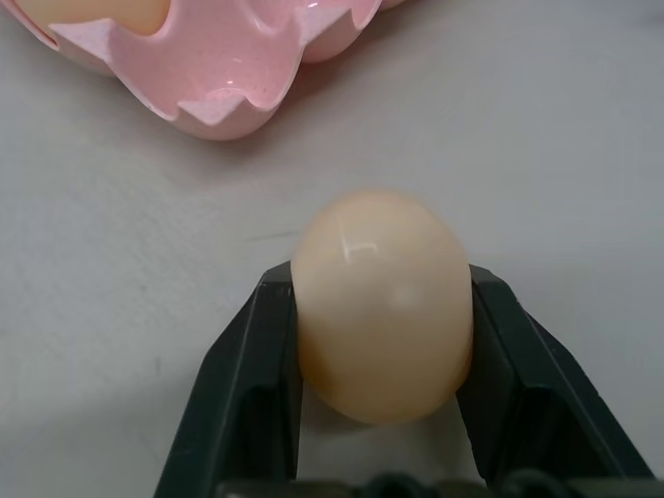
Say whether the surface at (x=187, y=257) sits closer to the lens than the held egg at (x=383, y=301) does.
no
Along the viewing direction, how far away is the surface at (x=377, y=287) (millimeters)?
71 mm
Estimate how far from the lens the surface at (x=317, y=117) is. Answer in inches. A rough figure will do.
5 in
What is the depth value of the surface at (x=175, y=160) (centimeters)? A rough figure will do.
12 cm
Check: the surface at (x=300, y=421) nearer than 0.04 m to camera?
no
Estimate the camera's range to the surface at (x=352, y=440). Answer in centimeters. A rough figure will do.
8 cm
